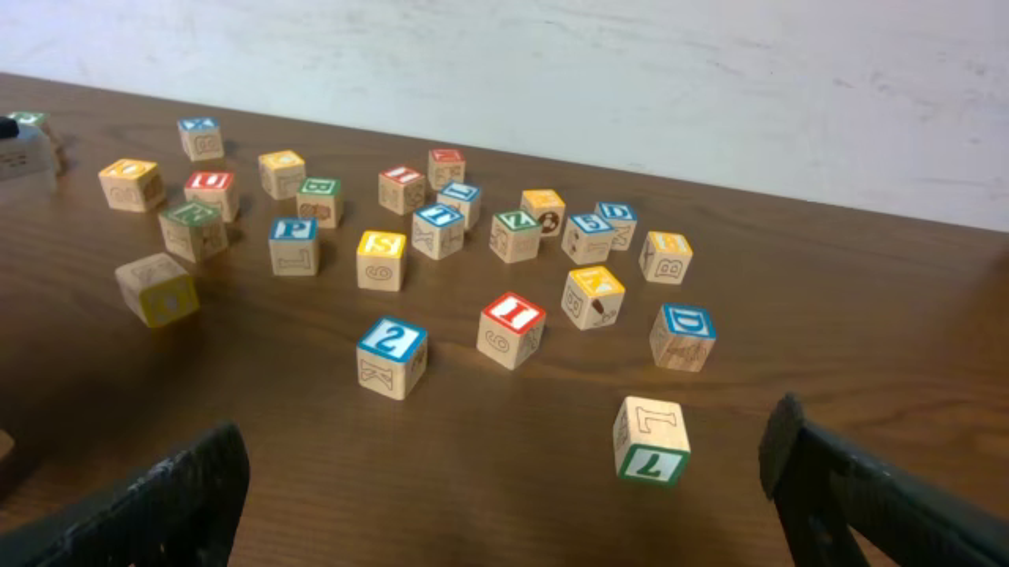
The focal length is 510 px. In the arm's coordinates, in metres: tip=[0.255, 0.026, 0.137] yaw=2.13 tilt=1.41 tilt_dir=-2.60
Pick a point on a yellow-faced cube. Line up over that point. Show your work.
Yellow-faced cube: at (593, 290)
Where the gripper would land: below the image
Error right in the image ~ 0.073 m
Error up in the image ~ 0.224 m
Image right, in the arm's axes = (cos(yaw), sin(yaw)) = (cos(2.13), sin(2.13)) = (-0.531, 0.848)
Image up, in the arm's axes = (-sin(yaw), cos(yaw)) = (-0.848, -0.531)
Move = error right * image right + error up * image up = 0.073 * (-0.531, 0.848) + 0.224 * (-0.848, -0.531) = (-0.229, -0.057) m
New position = tip + move = (0.255, 0.026) + (-0.229, -0.057) = (0.026, -0.031) m
Length of the move = sqrt((-0.229)**2 + (-0.057)**2) = 0.236 m
Lined up to begin with (within 0.02 m)? 0.236 >= 0.02, so no
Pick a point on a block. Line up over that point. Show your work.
Block: at (394, 344)
Where the gripper would land: below the image
Error right in the image ~ -0.048 m
Error up in the image ~ 0.154 m
Image right, in the arm's axes = (cos(yaw), sin(yaw)) = (cos(2.13), sin(2.13)) = (-0.531, 0.848)
Image up, in the arm's axes = (-sin(yaw), cos(yaw)) = (-0.848, -0.531)
Move = error right * image right + error up * image up = -0.048 * (-0.531, 0.848) + 0.154 * (-0.848, -0.531) = (-0.105, -0.122) m
New position = tip + move = (0.255, 0.026) + (-0.105, -0.122) = (0.150, -0.096) m
Length of the move = sqrt((-0.105)**2 + (-0.122)**2) = 0.161 m
Lined up to begin with (within 0.02 m)? 0.161 >= 0.02, so no
